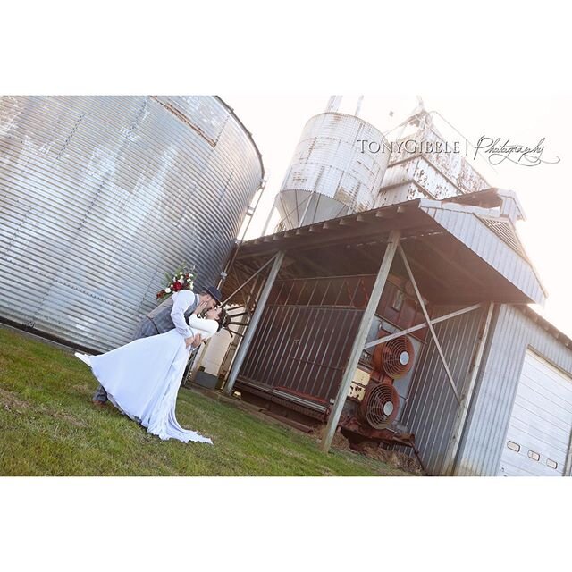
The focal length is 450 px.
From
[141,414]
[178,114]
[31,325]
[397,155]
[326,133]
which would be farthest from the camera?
[397,155]

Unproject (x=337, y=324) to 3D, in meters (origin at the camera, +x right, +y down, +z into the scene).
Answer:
(1.34, 1.01, 11.81)

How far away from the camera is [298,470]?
549 cm

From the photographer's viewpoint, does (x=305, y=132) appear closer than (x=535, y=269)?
No

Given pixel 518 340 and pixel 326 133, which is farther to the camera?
pixel 326 133

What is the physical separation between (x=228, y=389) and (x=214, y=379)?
124 inches

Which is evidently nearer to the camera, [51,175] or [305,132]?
[51,175]

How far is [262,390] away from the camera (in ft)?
43.3

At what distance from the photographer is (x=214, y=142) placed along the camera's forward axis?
38.2 feet

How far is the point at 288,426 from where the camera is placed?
1053 cm

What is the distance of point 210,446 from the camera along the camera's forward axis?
497cm

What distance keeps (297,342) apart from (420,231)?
18.4ft

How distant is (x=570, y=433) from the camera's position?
1284cm

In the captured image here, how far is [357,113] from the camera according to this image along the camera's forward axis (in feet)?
58.7

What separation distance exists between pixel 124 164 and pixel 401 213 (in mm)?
6167

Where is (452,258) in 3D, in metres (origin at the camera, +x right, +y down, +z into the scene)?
(3.59, -0.59, 9.74)

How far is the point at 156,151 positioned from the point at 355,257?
5.71 metres

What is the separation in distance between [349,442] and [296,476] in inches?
243

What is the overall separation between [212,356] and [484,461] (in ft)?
47.6

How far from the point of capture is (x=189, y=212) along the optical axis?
37.0 feet

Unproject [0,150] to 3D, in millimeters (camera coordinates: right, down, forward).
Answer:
(-5822, -2761, 9227)

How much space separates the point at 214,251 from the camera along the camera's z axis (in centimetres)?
1266

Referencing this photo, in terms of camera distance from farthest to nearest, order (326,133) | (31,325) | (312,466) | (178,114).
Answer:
(326,133) → (178,114) → (31,325) → (312,466)
